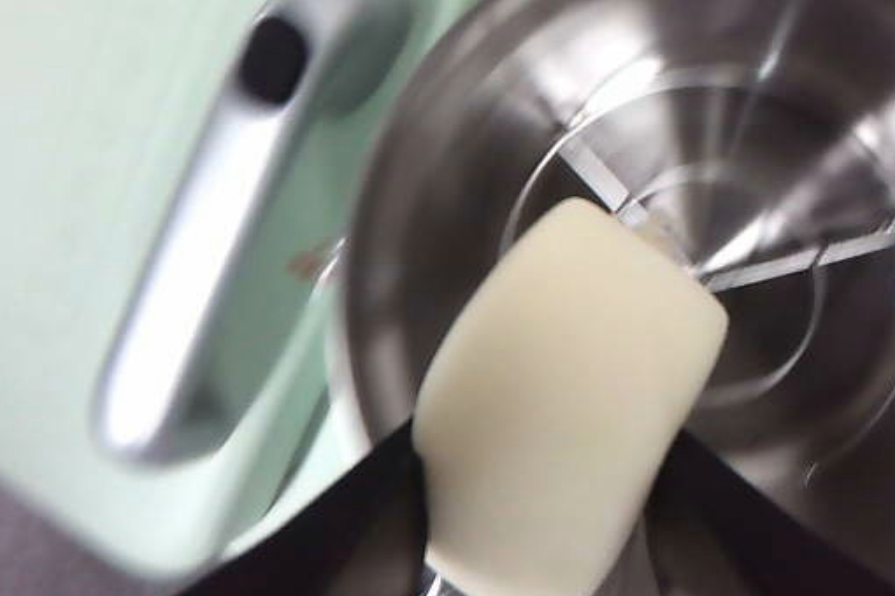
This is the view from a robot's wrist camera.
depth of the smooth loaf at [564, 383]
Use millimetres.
Roughly 105 millimetres.

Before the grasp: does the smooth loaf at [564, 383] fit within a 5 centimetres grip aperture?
yes

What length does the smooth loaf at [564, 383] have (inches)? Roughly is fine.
It's about 2 inches long.

